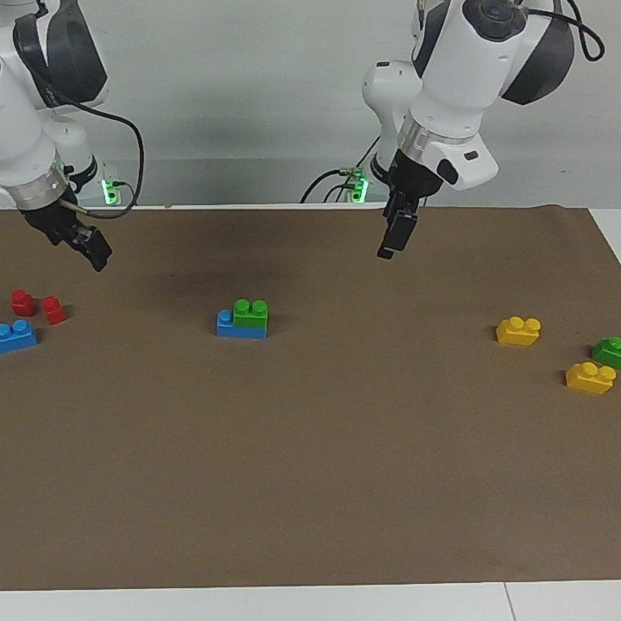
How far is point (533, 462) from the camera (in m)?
0.899
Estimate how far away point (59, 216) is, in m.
0.698
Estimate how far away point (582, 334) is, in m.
1.057
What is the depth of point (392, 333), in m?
1.048
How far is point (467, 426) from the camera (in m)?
0.932
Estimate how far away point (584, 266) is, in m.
1.166
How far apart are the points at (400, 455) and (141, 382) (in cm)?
47.5
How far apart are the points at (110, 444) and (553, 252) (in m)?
1.025
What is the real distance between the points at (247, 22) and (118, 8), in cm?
36.5
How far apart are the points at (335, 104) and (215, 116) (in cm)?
39.9
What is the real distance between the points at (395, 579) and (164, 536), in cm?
35.4
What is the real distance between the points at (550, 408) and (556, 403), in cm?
1.7
